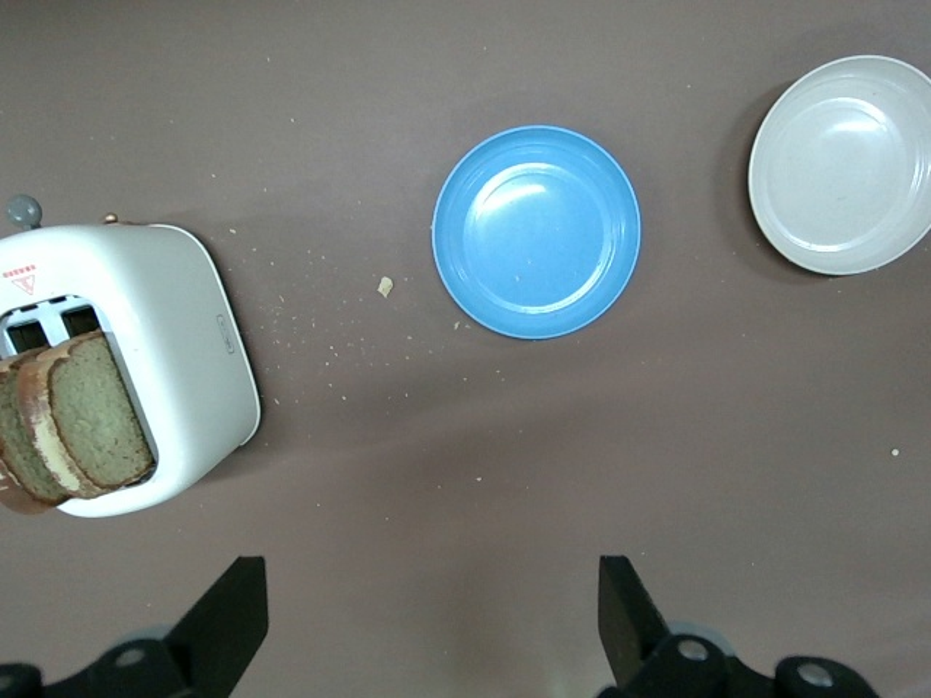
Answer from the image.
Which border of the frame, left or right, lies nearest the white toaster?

Left

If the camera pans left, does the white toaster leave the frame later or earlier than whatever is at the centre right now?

Later

